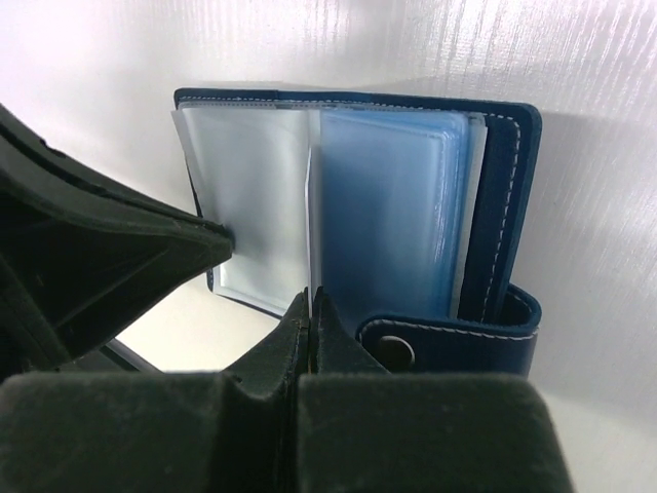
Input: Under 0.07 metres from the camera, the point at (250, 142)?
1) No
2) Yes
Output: 1
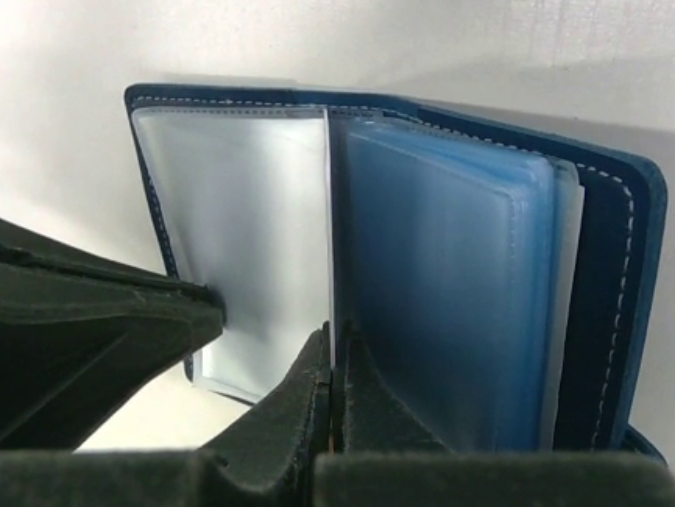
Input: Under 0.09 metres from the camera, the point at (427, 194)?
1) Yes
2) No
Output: 2
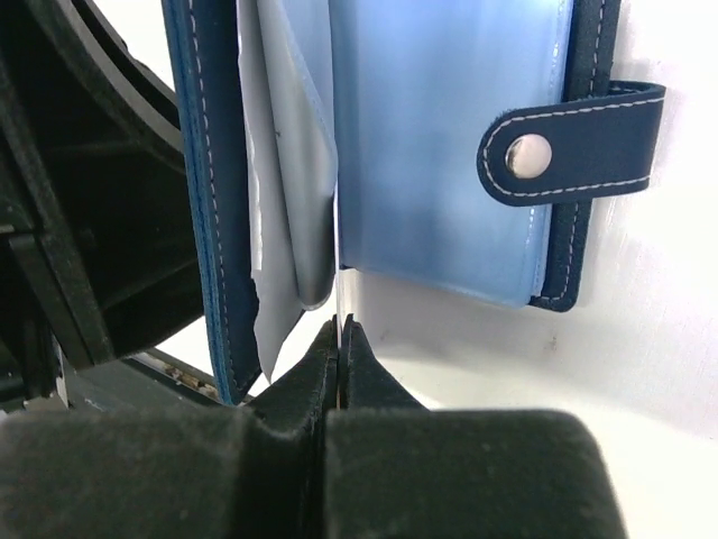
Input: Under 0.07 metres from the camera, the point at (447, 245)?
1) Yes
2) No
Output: 2
